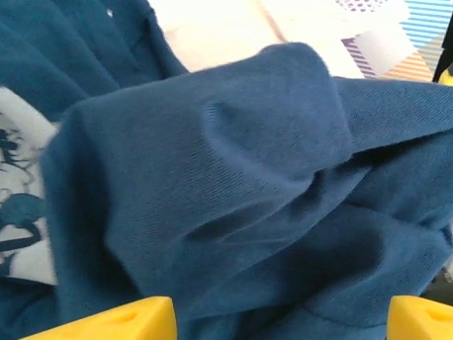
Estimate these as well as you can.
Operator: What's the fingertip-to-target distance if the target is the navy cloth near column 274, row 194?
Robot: The distance separating the navy cloth near column 274, row 194 from the fingertips is 0.030 m.
